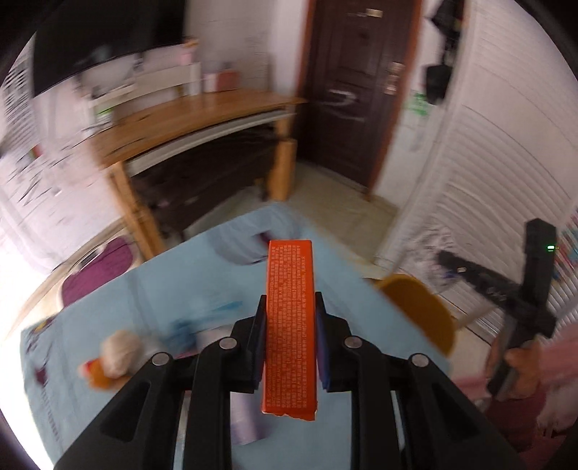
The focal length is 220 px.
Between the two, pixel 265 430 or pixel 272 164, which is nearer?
pixel 265 430

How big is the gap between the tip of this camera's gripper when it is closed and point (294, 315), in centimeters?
2.8

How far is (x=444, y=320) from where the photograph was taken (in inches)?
15.29

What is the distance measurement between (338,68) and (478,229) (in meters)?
1.550

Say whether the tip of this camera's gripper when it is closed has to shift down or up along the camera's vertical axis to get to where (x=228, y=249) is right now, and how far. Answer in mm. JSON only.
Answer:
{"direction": "up", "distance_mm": 30}

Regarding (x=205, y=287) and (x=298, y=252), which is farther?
(x=205, y=287)

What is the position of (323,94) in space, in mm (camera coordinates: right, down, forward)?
(265, -1208, 1463)

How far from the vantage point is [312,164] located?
6.394 ft

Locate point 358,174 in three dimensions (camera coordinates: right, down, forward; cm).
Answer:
(56.9, -59.5, 171.6)

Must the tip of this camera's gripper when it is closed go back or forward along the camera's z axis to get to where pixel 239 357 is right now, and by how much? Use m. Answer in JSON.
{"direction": "back", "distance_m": 0.058}

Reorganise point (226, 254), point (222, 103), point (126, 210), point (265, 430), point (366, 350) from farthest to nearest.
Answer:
point (222, 103)
point (126, 210)
point (226, 254)
point (265, 430)
point (366, 350)

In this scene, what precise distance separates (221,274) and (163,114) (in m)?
1.009

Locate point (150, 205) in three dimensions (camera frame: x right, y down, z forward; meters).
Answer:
(-0.633, -0.186, 0.851)

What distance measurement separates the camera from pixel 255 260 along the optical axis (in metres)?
0.296

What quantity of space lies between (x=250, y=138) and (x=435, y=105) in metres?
1.025

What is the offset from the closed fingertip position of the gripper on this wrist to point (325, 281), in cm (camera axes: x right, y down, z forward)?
(4.6, 1.2, 15.4)

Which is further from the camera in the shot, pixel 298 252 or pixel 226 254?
pixel 226 254

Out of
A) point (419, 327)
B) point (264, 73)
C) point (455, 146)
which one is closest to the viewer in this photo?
point (419, 327)

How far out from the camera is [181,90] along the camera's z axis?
1.053 meters

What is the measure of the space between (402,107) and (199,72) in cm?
135.5

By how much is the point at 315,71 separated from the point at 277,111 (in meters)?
0.756

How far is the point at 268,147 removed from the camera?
3.922 feet

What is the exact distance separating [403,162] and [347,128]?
0.515m

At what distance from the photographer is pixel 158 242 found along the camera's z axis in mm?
864

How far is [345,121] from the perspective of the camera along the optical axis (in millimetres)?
1502

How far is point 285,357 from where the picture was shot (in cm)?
9.2

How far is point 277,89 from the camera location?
1.603m
